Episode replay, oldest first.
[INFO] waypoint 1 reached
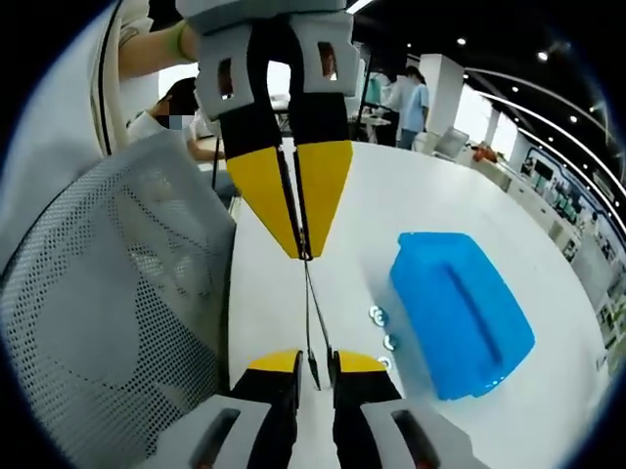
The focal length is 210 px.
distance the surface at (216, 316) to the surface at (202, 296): 1.0 in
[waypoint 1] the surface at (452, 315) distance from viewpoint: 7.2 in
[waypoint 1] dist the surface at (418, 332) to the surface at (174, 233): 9.8 in
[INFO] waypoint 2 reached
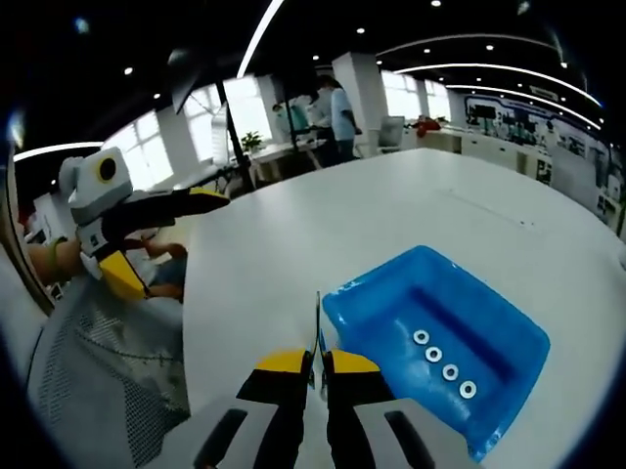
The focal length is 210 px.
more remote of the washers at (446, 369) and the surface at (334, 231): The surface at (334, 231)
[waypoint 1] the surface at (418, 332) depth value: 6.5 in
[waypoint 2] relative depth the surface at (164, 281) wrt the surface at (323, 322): 21.5 in
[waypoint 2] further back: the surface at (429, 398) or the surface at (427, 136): The surface at (427, 136)
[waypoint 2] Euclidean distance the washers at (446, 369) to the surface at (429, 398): 1.2 in
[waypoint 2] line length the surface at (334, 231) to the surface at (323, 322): 7.0 in
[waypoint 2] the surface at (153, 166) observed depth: 107.5 in
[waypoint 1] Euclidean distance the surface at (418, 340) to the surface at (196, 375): 7.9 in
